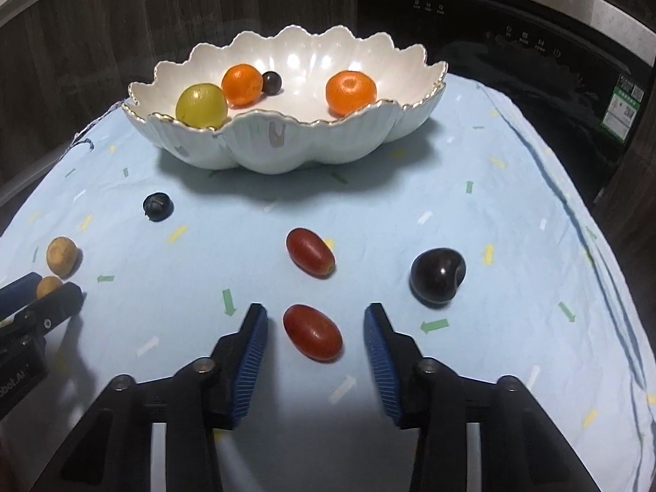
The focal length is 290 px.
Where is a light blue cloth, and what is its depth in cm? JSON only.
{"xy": [543, 310], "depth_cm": 12.1}
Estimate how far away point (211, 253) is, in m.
0.159
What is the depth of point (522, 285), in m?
0.134
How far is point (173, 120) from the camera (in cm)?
13.5
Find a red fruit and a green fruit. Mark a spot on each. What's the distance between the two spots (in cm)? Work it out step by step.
Red fruit: at (317, 338), depth ≈ 11.3 cm
Green fruit: at (203, 105), depth ≈ 21.1 cm
Difference across the image ≈ 17.7 cm
Depth difference = 21.1 − 11.3 = 9.8 cm
Straight-line distance = √(difference across the image² + depth difference²) = √(17.7² + 9.8²) = 20.2 cm
